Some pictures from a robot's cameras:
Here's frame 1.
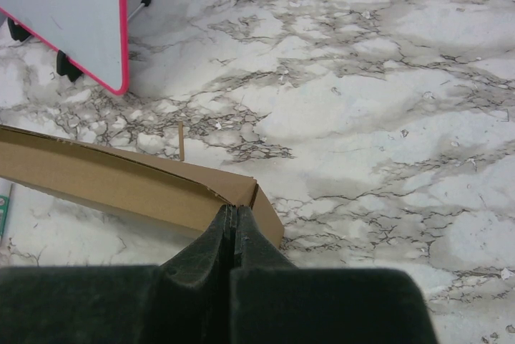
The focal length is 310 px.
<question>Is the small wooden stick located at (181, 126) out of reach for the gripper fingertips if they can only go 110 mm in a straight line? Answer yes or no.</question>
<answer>yes</answer>
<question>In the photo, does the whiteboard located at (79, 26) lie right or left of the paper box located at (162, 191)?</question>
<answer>left</answer>
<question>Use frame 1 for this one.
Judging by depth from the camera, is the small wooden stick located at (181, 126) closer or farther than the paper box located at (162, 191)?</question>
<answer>farther</answer>
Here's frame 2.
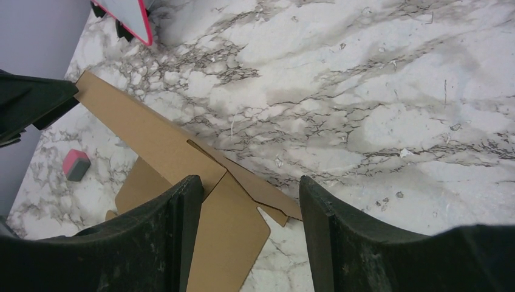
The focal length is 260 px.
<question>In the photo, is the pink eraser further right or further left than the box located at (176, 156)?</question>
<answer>left</answer>
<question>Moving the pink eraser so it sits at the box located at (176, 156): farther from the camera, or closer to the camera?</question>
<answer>closer</answer>
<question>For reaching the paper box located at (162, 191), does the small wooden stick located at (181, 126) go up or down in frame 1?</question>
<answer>down</answer>
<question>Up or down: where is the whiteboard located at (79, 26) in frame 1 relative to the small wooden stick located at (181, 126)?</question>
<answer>up</answer>
